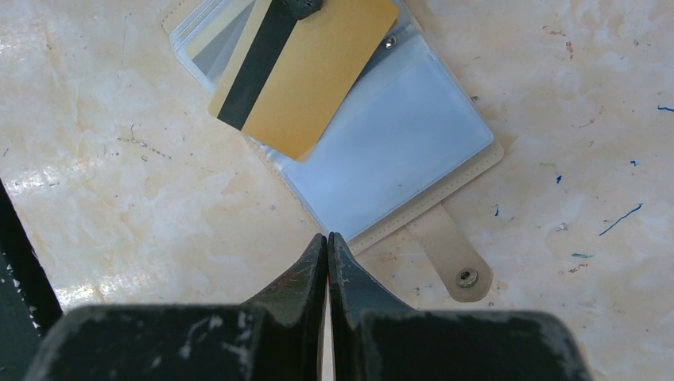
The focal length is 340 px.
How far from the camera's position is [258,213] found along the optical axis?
19.3 cm

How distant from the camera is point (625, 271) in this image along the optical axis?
18.0 centimetres

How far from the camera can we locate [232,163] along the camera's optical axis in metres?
0.19

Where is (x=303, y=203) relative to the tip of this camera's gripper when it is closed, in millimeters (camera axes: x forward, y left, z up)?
(32, 14, 15)

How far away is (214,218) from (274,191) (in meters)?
0.04

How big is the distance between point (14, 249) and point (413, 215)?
246 mm

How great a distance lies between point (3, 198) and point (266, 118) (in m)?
0.18

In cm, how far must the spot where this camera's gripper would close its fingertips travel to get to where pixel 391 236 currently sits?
5.2

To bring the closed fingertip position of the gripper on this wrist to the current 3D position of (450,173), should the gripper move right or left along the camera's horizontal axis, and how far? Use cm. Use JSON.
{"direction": "right", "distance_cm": 5.8}

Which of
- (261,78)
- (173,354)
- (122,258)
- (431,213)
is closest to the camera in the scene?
(173,354)

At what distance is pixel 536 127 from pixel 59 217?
27.4 centimetres

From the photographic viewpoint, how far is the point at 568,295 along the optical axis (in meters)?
0.19

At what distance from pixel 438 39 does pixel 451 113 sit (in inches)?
1.48

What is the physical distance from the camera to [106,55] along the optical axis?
0.599ft

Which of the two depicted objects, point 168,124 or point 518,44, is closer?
point 518,44

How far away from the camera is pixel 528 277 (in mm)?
186

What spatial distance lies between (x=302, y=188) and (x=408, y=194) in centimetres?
5.4

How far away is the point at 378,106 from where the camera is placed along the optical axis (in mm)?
166

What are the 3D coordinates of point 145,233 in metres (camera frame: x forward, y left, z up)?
(0.202, 0.113, -0.024)

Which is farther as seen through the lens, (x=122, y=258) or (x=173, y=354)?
(x=122, y=258)

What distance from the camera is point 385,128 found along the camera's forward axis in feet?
0.55

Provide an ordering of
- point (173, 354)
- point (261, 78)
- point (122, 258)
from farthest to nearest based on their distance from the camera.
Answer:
point (122, 258)
point (261, 78)
point (173, 354)

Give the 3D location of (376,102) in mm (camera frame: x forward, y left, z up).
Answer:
(166, -19, 44)

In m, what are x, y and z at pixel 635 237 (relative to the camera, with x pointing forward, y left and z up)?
(0.176, -0.155, -0.023)

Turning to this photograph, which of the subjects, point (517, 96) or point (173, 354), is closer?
point (173, 354)

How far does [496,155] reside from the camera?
0.17 m

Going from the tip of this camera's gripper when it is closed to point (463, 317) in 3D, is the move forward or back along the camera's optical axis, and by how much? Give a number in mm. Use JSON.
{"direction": "back", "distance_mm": 116}
